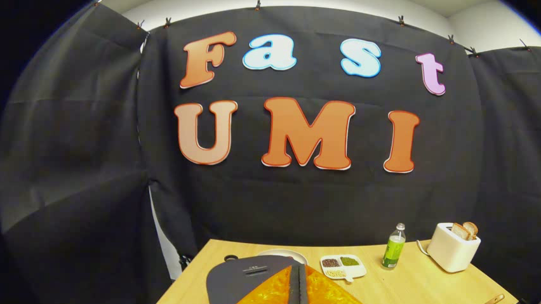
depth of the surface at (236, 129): 864 millimeters
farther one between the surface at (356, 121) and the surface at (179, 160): the surface at (179, 160)
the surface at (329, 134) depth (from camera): 809 millimeters
